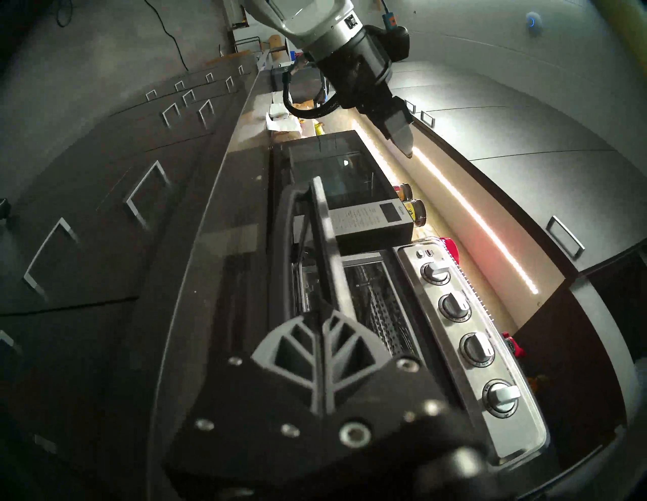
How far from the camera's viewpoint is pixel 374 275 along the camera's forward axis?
0.469 metres

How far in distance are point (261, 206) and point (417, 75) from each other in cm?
176.0

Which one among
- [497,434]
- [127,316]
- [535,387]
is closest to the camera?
[127,316]

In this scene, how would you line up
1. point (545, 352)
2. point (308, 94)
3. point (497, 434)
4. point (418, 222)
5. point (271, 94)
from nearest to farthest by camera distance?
point (497, 434) → point (545, 352) → point (418, 222) → point (271, 94) → point (308, 94)

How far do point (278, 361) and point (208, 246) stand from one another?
0.584 feet

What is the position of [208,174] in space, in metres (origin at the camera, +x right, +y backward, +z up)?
(-0.141, -0.300, 0.089)

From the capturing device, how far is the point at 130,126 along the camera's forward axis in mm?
641

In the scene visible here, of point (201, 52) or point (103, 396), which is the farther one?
point (201, 52)

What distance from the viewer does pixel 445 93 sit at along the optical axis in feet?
4.041

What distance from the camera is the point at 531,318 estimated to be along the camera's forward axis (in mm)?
551

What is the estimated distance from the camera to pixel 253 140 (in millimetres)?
563

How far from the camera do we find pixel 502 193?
60.0cm

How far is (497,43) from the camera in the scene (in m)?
2.040

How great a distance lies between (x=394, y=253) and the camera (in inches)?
18.43

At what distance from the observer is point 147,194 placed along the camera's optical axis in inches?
12.02

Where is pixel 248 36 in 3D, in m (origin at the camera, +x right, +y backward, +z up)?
(-1.278, -3.820, 3.690)

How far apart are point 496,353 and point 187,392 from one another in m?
0.368

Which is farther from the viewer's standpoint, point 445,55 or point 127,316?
point 445,55

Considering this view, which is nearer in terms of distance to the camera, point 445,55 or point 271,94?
point 271,94

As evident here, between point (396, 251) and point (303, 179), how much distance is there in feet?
1.062

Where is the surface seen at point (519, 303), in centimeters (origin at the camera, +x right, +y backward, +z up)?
(58.2, -64.0, -17.4)

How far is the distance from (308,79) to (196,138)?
128.5cm

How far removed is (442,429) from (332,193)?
22.14 inches
